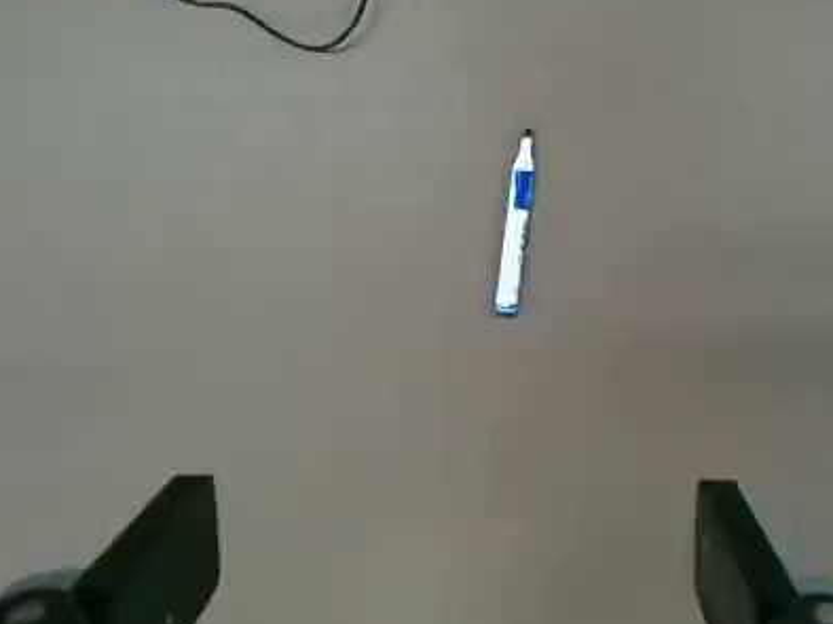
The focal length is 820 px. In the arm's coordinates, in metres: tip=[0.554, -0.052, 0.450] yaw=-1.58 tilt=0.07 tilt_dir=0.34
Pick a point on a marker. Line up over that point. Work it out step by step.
Marker: pixel (514, 225)
Where the gripper would land: (517, 256)
Offset right in the picture ≈ -0.002 m
Offset up in the picture ≈ 0.023 m
Picture right, in the arm's axes = (cos(yaw), sin(yaw)) = (cos(-1.58), sin(-1.58)) = (-0.009, -1.000)
Picture up, in the arm's axes = (-sin(yaw), cos(yaw)) = (1.000, -0.009)
Move = offset right × picture right + offset up × picture up = -0.002 × (-0.009, -1.000) + 0.023 × (1.000, -0.009) = (0.023, 0.002) m
New position = tip + move = (0.554, -0.052) + (0.023, 0.002) = (0.577, -0.050) m
Length of the move = √(0.023² + 0.002²) = 0.023 m
Lined up before the move (within 0.02 m)? 0.023 ≥ 0.02, so no
